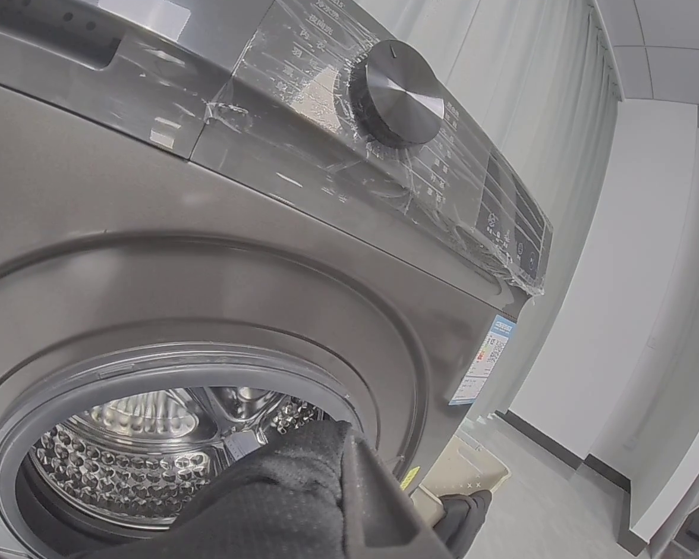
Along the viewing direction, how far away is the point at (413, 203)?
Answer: ~186 mm.
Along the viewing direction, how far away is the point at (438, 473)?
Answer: ~865 mm.
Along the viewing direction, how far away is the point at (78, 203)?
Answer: ~98 mm.
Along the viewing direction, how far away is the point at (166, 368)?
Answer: ~148 mm.
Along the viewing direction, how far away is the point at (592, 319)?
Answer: ~1891 mm.
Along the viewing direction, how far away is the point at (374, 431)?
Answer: ~278 mm.
